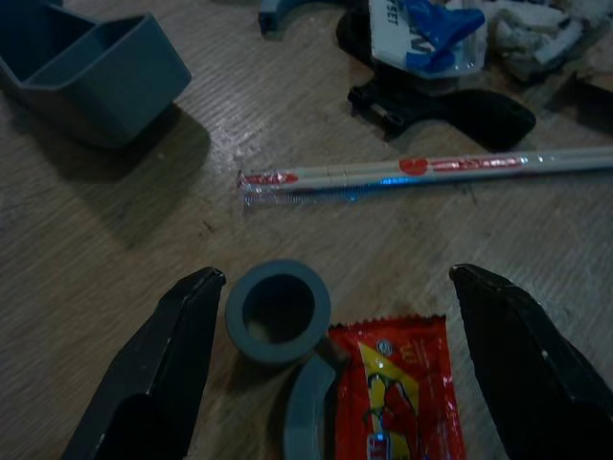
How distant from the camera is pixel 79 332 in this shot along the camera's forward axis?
136mm

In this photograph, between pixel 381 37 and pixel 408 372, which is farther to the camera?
pixel 381 37

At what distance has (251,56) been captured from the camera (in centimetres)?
20.4

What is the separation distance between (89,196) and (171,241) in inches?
1.81

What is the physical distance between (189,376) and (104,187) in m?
0.12

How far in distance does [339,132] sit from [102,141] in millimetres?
101

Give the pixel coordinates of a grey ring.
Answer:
[278, 311]

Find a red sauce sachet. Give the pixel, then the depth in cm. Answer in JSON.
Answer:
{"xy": [398, 384], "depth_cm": 11.7}

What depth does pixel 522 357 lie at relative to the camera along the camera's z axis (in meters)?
0.07

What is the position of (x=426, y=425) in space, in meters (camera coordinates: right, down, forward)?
(0.033, 0.056, 0.110)

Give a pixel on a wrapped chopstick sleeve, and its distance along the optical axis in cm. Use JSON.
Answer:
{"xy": [420, 172], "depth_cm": 16.0}

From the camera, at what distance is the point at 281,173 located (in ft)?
0.53

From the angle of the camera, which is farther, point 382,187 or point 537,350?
point 382,187

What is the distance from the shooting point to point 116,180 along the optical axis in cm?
16.9

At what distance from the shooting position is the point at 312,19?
217 mm

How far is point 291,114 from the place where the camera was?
183mm

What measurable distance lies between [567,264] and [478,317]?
0.245ft

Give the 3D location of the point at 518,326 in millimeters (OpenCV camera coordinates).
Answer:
(40, 19, 75)

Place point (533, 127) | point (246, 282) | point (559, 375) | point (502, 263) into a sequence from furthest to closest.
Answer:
point (533, 127)
point (502, 263)
point (246, 282)
point (559, 375)

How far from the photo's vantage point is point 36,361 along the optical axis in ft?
0.43
